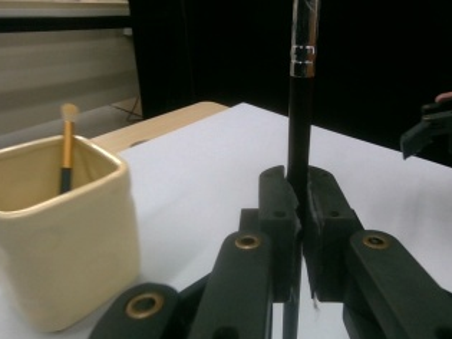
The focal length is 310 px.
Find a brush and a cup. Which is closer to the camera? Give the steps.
Brush: at (68, 108), depth ≈ 23.4 cm
Cup: at (58, 240), depth ≈ 18.2 cm
Comparison: 18.2 < 23.4
Answer: cup
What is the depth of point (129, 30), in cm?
158.5
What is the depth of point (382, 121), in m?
0.992
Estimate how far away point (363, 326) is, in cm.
6.9
